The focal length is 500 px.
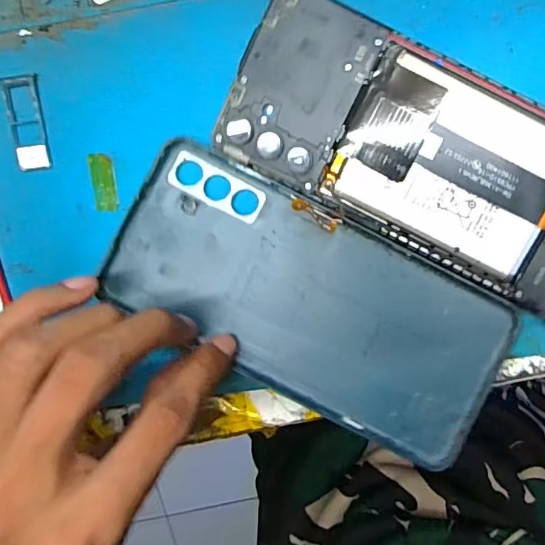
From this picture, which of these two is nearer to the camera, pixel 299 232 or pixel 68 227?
pixel 299 232

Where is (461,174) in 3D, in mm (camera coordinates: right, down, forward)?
(74, -38, 184)

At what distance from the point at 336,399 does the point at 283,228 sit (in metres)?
0.074

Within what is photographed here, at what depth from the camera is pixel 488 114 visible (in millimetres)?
180

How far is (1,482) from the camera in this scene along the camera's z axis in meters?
0.158

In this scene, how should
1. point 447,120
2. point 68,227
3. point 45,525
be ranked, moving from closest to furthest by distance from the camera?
1. point 45,525
2. point 447,120
3. point 68,227

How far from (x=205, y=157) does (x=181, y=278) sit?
0.167 feet

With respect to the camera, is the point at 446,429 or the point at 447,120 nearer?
the point at 447,120

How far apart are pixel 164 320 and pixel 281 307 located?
50 millimetres

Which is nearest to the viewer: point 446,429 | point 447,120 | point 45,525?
point 45,525

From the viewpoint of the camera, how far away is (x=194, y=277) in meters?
0.217

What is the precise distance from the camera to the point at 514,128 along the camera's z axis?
0.179 m

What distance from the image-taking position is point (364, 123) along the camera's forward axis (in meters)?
0.191

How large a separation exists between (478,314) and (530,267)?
0.028m

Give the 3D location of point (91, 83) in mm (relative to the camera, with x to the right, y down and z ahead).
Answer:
(-74, -80, 220)

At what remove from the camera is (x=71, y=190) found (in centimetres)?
23.1

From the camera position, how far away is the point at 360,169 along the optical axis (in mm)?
195

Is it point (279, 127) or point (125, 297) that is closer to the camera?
point (279, 127)

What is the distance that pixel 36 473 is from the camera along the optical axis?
16.0 centimetres

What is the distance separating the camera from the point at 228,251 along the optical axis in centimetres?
21.4

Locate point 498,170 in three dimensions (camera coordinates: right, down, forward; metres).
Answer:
(0.087, -0.039, 0.180)

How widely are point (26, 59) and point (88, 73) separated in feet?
0.087
